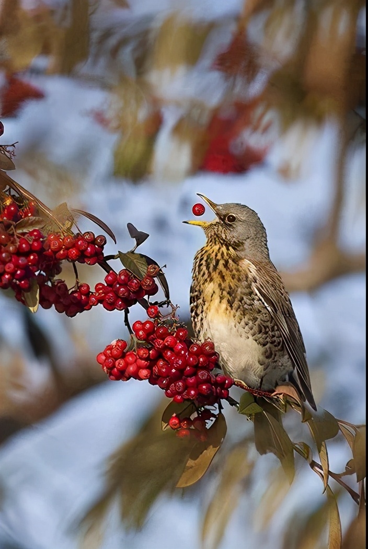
[request] Checking: how far is the out-of-focus leaf at (204, 453) from my camera right now? Roughly is fine. Don't use digits.
[reply] seventy centimetres
[request] Is the berry cluster at (168, 364) less than 30 centimetres from the camera?
[reply] no
[request] What depth would a depth sensor at the camera report for the bird at (246, 304)? Roughly is fine. Don't use digits.
[reply] seventy-one centimetres
[request] distance from camera to the surface at (330, 324)? Roughly is fine. Don't use digits.
[reply] seventy-one centimetres
[request] How far is the bird at (246, 304) from the out-of-focus leaf at (204, 453)? Roughly is fine. Don't use digits.
[reply] twelve centimetres
[request] Compute the norm of the vector from the berry cluster at (168, 364) to the surface at (151, 140). Roughly is fine. Don't use digits.
[reply] nineteen centimetres
